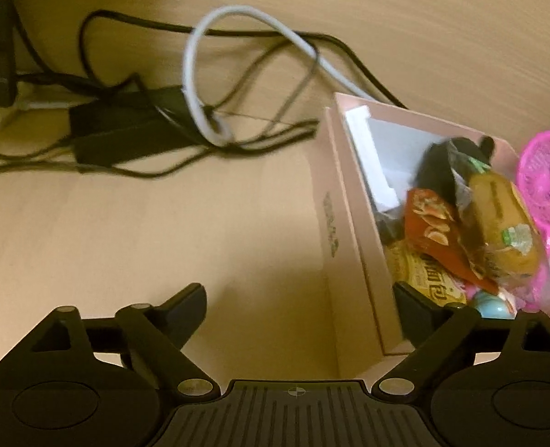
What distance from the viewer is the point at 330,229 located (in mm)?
224

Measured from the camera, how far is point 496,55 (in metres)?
0.243

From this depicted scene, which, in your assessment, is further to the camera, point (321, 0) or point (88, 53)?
point (88, 53)

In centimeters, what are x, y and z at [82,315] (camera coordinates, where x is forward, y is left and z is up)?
(17.2, 11.2, -5.4)

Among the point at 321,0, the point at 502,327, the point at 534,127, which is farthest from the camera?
the point at 534,127

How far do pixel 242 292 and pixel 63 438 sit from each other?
165mm

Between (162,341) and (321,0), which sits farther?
(321,0)

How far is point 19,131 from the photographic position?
0.241m

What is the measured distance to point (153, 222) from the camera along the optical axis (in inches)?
8.76

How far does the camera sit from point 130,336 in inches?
3.19

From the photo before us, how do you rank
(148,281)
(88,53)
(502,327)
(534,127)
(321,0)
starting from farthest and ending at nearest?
1. (534,127)
2. (88,53)
3. (321,0)
4. (148,281)
5. (502,327)

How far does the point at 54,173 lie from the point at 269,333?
0.198m

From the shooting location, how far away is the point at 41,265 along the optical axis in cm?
18.2

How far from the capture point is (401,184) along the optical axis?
0.276m

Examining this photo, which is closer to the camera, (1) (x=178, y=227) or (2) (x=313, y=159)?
(1) (x=178, y=227)

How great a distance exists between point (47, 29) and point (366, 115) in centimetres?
29.4

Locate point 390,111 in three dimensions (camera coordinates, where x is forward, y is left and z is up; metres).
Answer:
(0.251, -0.091, 0.087)

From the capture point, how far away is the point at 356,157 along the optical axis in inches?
8.64

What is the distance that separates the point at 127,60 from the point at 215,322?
0.228 metres

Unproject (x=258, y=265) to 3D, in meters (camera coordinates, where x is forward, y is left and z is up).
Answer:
(0.220, 0.011, -0.027)

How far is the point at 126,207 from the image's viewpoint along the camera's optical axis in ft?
0.736

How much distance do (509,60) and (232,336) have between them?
1.092 feet

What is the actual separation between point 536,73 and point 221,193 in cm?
32.9
